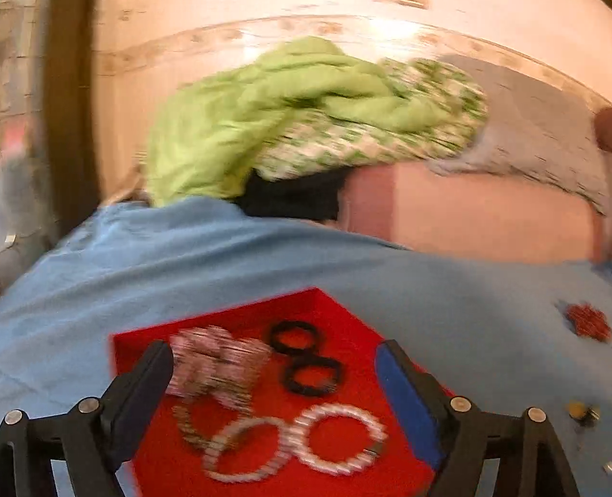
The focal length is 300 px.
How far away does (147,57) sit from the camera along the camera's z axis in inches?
30.50

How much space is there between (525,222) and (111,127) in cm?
135.1

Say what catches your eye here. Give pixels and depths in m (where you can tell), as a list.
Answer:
- pale wall (326, 5)
- green quilt (278, 106): 0.608 m

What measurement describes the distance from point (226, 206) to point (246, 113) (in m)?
0.213

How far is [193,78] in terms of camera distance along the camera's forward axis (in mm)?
801

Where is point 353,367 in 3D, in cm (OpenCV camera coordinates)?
(4.8, 11.6, 27.3)

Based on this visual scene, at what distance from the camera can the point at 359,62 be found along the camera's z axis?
61.9 cm

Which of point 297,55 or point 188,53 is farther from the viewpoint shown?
point 188,53

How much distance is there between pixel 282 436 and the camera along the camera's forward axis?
189mm

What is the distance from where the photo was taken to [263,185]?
0.643 metres

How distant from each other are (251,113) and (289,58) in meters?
0.188

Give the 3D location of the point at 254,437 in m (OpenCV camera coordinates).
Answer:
(-0.036, 0.142, 0.187)

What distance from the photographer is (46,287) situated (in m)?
0.309

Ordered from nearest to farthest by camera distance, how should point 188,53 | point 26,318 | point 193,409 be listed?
point 193,409, point 26,318, point 188,53

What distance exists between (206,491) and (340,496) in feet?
0.299

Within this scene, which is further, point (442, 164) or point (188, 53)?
point (188, 53)

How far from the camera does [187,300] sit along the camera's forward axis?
1.092 ft

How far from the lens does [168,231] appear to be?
530 mm
